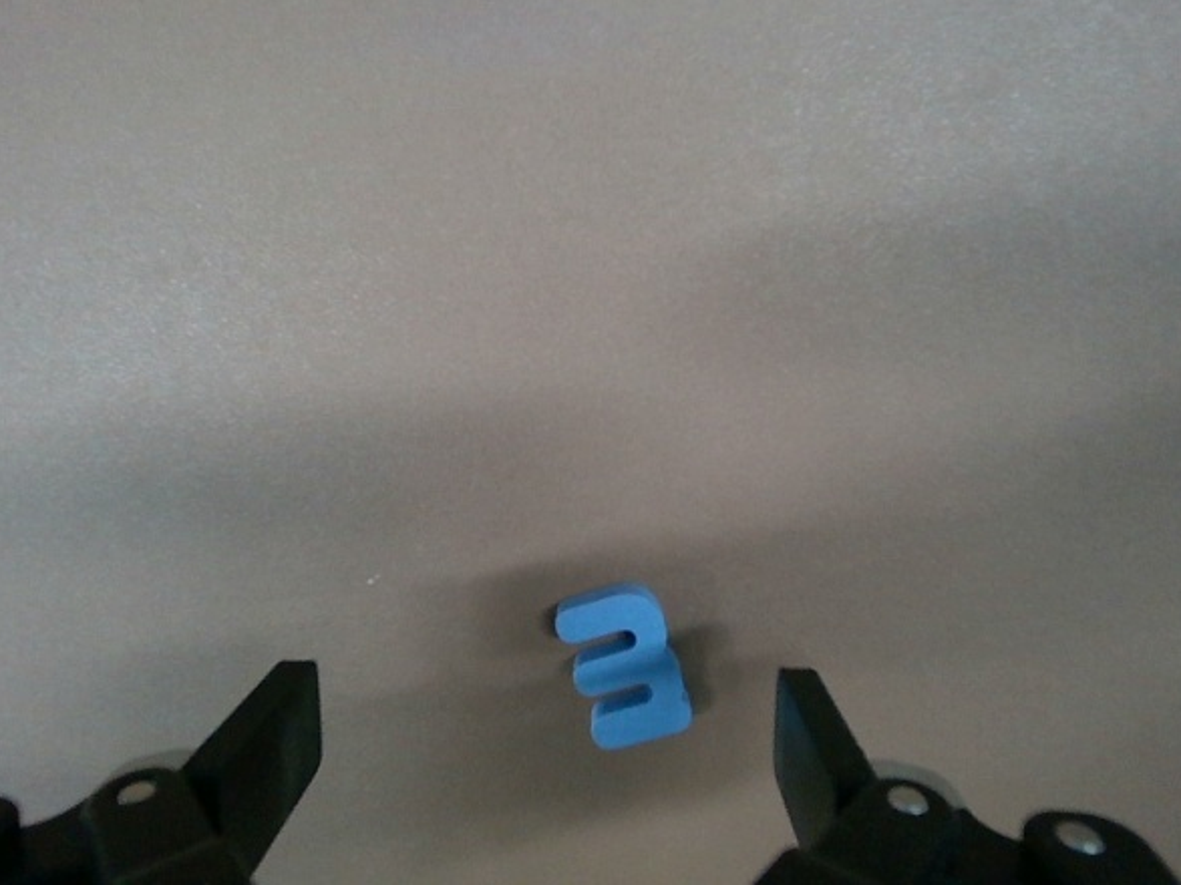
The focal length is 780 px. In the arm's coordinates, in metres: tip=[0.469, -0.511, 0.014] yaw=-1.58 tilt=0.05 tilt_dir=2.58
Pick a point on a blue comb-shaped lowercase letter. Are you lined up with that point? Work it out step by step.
Blue comb-shaped lowercase letter: pixel (630, 668)
Where the gripper would land: (557, 658)
Error right in the picture ≈ 0.017 m
Error up in the picture ≈ 0.000 m
Picture right, in the arm's axes = (cos(yaw), sin(yaw)) = (cos(-1.58), sin(-1.58)) = (-0.009, -1.000)
Picture up, in the arm's axes = (-sin(yaw), cos(yaw)) = (1.000, -0.009)
Move = error right × picture right + error up × picture up = 0.017 × (-0.009, -1.000) + 0.000 × (1.000, -0.009) = (0.000, -0.017) m
New position = tip + move = (0.469, -0.511) + (0.000, -0.017) = (0.469, -0.528) m
Length of the move = √(0.000² + (-0.017)²) = 0.017 m
Lined up (within 0.02 m)? 0.017 < 0.02, so yes
